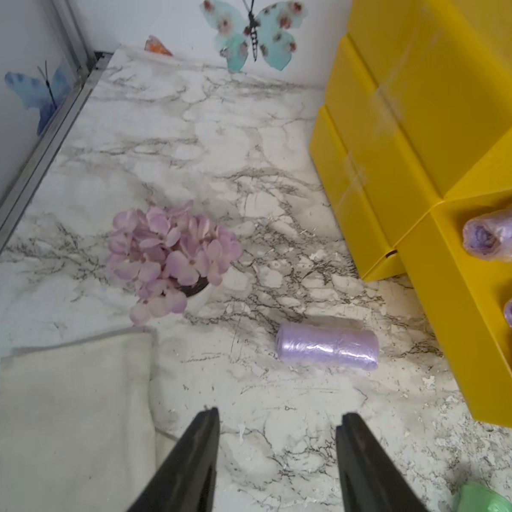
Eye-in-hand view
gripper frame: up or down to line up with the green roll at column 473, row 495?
Down.
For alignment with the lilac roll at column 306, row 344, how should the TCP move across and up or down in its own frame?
3.0 centimetres to the right; 10.4 centimetres down.
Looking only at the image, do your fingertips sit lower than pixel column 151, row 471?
No.
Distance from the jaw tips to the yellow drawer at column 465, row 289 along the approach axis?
11.9 centimetres.
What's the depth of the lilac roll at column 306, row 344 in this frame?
27.7 centimetres.
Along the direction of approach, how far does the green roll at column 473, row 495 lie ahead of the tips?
7.7 centimetres.
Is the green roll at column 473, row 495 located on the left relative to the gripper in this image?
No.
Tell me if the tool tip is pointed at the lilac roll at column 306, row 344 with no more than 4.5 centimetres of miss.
No.
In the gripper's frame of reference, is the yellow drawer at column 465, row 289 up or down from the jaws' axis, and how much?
2.6 centimetres down.
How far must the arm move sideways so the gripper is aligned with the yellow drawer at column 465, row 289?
14.2 centimetres to the right.
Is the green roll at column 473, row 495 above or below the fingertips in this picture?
Below.
